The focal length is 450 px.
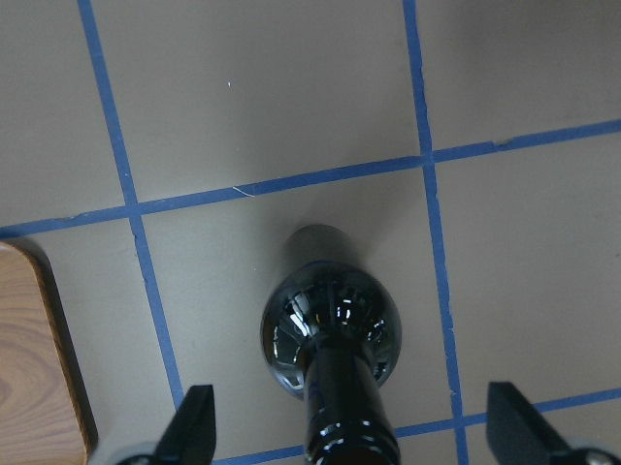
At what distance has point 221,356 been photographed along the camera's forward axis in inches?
15.44

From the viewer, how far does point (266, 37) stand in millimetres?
347

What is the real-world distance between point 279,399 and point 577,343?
270 millimetres

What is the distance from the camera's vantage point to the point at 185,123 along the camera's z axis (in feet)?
1.170

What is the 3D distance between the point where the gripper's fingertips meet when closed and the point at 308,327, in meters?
0.052

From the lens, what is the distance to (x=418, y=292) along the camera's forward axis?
0.387m

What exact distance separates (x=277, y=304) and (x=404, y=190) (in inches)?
7.40

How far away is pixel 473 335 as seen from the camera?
396 mm

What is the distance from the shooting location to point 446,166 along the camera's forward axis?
1.210ft

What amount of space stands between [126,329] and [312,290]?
0.781ft

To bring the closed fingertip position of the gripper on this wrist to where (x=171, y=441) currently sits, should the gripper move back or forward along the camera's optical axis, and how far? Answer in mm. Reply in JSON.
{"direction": "back", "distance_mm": 47}

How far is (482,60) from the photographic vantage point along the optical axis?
355 millimetres

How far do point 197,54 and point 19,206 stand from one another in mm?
190

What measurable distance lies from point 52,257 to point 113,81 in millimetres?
152

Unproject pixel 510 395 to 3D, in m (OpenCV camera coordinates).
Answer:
(0.059, 0.048, 0.134)

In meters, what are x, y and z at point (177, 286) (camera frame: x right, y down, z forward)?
(-0.115, 0.044, 0.380)

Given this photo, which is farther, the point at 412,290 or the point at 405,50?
the point at 412,290

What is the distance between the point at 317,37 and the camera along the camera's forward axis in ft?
1.143

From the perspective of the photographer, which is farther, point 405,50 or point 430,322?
point 430,322

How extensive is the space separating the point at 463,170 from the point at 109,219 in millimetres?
293

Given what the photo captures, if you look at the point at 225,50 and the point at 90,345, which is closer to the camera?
the point at 225,50

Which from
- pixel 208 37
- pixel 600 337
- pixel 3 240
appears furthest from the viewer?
pixel 600 337

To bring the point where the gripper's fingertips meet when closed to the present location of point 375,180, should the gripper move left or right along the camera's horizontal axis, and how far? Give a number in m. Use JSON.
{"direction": "right", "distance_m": 0.038}

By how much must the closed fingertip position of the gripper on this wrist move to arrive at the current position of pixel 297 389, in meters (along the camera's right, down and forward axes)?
(-0.020, 0.018, 0.056)

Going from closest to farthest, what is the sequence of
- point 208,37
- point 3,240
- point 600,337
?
point 208,37 → point 3,240 → point 600,337

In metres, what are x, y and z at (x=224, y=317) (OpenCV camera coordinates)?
(-0.076, 0.071, 0.386)

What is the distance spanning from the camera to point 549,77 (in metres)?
0.358
